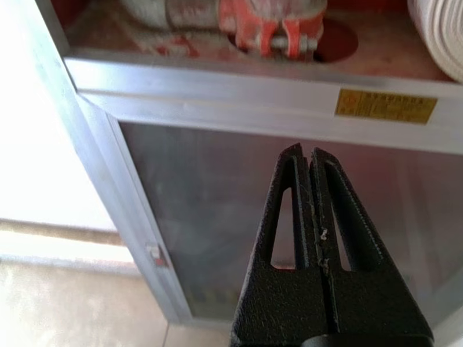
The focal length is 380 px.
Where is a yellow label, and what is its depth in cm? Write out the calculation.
Position in the image: (386, 105)
Edges: (337, 101), (432, 111)
Size in the image = sqrt((432 - 337)^2 + (111 - 101)^2) = 96 px
Real size: about 9.0 cm
Depth = focal length * real size / size in the image = 380 * 9.0 / 96 = 35.6 cm
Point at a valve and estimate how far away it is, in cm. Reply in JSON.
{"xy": [279, 10], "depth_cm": 35.1}
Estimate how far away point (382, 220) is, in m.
0.520
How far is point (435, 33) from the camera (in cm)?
33.4
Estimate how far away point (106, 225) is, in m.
1.067
